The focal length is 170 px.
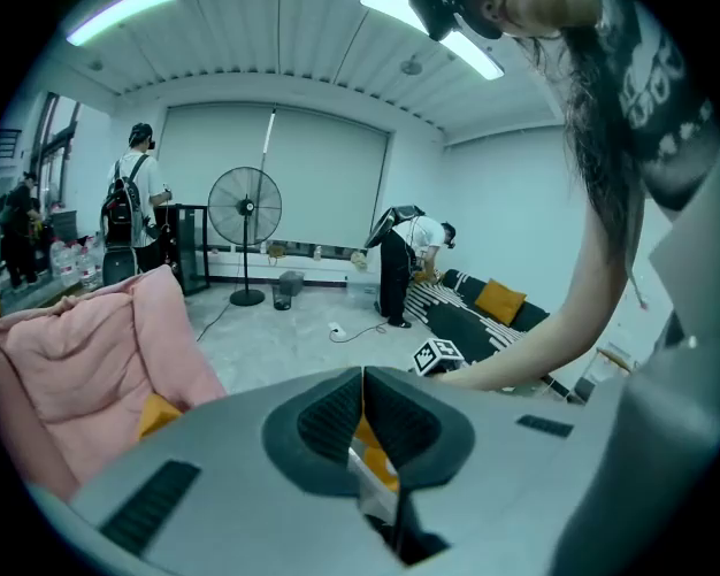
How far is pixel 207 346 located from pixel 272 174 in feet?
7.139

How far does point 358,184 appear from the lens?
2.349 meters

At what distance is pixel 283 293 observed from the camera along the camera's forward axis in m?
1.799

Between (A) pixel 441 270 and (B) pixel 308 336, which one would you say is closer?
(B) pixel 308 336

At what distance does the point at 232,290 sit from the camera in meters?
1.936

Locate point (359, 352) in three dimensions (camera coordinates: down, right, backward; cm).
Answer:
(54.6, -0.5, -141.6)

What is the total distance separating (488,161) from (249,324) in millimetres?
3491

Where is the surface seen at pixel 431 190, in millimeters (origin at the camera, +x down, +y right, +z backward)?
(-1627, 1198, -2525)

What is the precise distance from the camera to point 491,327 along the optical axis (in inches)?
53.77

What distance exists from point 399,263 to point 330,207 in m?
1.455

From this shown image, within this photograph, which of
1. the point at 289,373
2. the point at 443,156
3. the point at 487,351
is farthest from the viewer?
the point at 443,156

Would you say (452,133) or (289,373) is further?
(452,133)

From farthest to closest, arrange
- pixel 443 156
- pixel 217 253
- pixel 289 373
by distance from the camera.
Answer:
pixel 443 156, pixel 217 253, pixel 289 373

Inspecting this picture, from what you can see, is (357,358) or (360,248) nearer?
(357,358)

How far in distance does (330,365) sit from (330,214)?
2.042 meters

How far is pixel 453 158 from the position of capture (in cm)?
222.3

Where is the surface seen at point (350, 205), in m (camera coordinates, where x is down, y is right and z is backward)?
(-1.243, -0.147, -2.436)

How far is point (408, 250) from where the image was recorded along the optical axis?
61.01 inches

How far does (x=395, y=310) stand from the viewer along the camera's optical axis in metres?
1.822

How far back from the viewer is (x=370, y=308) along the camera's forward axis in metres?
2.214

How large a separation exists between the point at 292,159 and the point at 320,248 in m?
1.340

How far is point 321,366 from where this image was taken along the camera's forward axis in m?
1.201

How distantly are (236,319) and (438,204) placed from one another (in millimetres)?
3262
